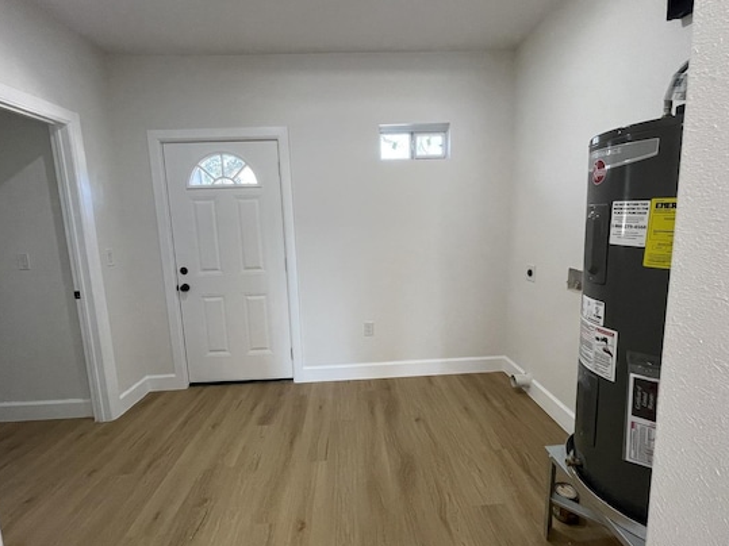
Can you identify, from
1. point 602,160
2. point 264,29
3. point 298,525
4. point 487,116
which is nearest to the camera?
point 602,160

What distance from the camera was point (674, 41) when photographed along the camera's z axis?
1.32m

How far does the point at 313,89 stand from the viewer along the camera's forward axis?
8.35 ft

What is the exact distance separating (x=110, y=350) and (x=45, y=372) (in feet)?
1.58

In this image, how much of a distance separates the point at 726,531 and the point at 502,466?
1541 millimetres

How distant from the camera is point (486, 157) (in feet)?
8.70

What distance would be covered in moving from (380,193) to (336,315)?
3.41 feet

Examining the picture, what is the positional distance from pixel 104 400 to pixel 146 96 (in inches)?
85.7

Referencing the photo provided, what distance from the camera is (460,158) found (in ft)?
8.68

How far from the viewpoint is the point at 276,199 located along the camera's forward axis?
2.67 meters

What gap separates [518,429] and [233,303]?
224cm

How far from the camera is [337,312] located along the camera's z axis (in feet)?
9.20

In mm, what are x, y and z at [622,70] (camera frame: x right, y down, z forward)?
(1204, -941, 1564)

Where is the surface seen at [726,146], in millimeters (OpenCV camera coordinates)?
(461, -161, 425)

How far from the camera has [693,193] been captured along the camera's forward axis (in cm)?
47

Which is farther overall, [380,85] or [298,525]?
[380,85]

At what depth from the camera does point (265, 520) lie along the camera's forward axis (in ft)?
5.08

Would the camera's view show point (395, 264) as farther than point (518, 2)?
Yes

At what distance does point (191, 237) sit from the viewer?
8.87ft

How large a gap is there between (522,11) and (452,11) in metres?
0.43

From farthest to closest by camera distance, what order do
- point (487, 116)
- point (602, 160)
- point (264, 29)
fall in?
point (487, 116)
point (264, 29)
point (602, 160)

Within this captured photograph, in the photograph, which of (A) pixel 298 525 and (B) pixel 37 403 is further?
(B) pixel 37 403

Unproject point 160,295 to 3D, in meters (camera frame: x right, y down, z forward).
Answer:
(-1.60, 0.17, 2.74)
